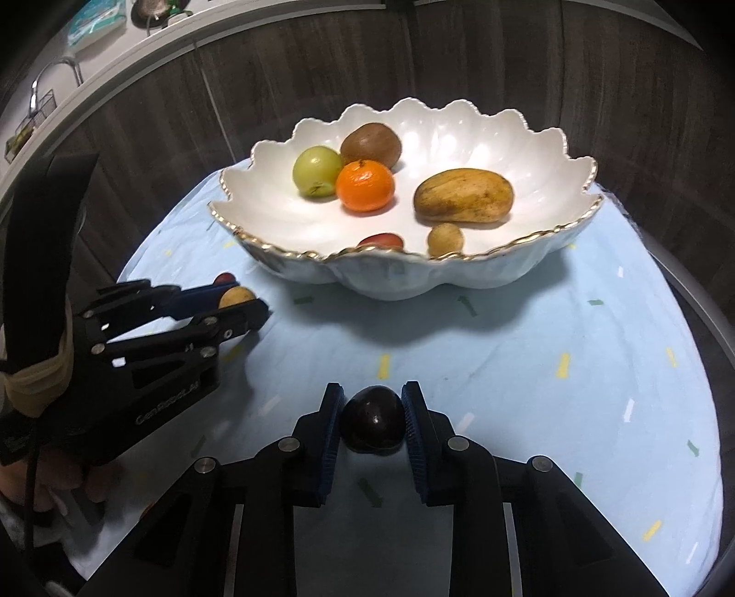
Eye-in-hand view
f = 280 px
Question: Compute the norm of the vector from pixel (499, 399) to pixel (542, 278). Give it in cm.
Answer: 9.0

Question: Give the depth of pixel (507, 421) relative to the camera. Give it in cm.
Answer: 11.3

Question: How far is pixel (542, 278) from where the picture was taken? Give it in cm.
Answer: 15.9

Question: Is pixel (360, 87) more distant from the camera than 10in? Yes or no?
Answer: yes

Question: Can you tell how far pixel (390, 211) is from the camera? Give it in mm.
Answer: 213

